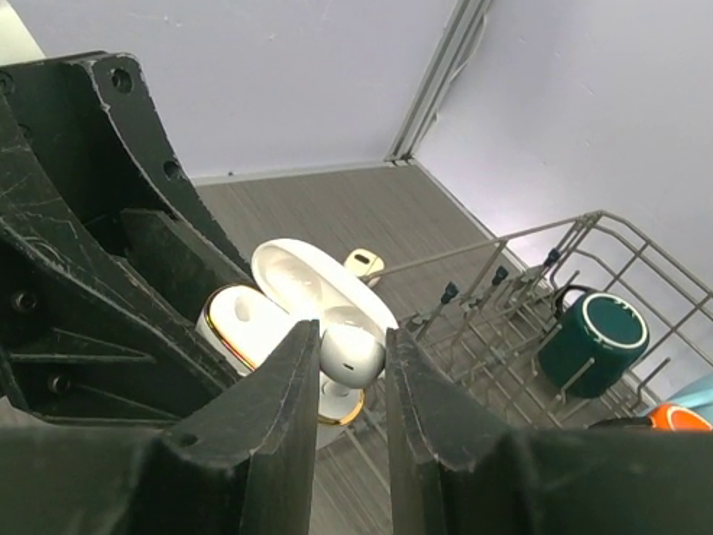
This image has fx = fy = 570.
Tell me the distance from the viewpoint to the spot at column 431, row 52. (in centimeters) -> About 85.4 centimeters.
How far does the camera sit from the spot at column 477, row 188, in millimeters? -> About 895 millimeters.
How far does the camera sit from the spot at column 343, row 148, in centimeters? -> About 90.2 centimeters.
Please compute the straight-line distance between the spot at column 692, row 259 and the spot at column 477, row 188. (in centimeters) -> About 33.4 centimeters.
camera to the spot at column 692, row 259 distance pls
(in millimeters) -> About 654 millimeters.
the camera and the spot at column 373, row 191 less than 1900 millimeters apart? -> Yep.
